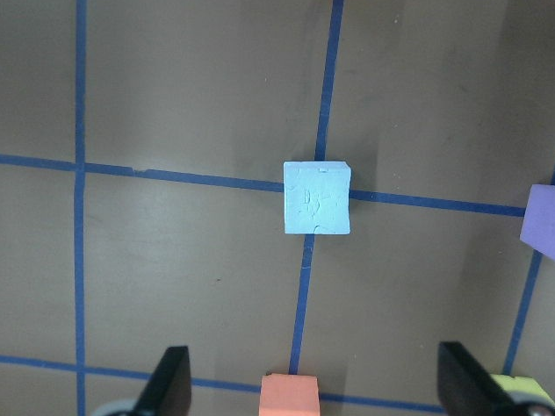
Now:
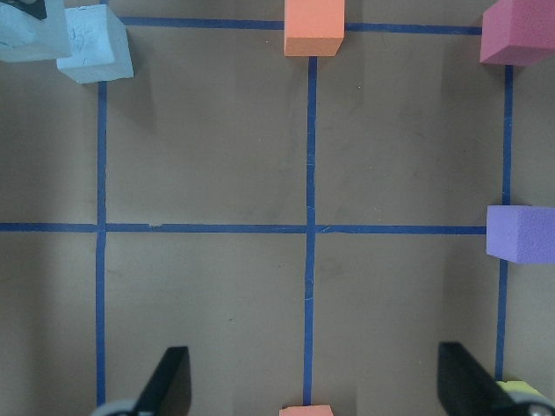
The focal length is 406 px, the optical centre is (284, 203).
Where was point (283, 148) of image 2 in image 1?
[292, 92]
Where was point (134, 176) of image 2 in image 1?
[117, 111]
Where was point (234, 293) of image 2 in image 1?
[224, 253]
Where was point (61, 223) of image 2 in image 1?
[35, 157]
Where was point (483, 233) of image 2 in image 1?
[521, 215]
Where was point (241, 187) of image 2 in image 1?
[239, 135]
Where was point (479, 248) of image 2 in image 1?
[512, 232]
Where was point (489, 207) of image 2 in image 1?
[534, 186]
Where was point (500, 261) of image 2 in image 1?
[535, 251]
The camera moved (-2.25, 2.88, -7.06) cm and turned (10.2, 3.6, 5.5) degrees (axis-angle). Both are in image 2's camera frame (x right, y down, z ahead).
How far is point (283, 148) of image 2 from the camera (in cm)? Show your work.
Same point in image 1: (292, 92)
Lens distortion: small
With the camera's turn undone = (292, 92) rotated by (-10.2, -3.6, -5.5) degrees = (260, 168)
Disparity in x = 260 - 283 = -23 px
Pixels from centre = 260 - 284 = -24 px
Depth = (focal length × move right - pixels from centre × move ahead) / disparity = (406 × (-2.25) - (-24) × (-7.06)) / (-23) = (-913.5 - 169.44) / (-23) = -1082.94 / (-23) = 47.1 cm
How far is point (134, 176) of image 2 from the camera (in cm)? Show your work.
Same point in image 1: (117, 111)
Lens distortion: small
With the camera's turn undone = (117, 111) rotated by (-10.2, -3.6, -5.5) degrees = (85, 201)
Disparity in x = 85 - 134 = -49 px
Pixels from centre = 85 - 284 = -199 px
Depth = (focal length × move right - pixels from centre × move ahead) / disparity = (406 × (-2.25) - (-199) × (-7.06)) / (-49) = (-913.5 - 1404.94) / (-49) = -2318.44 / (-49) = 47.3 cm
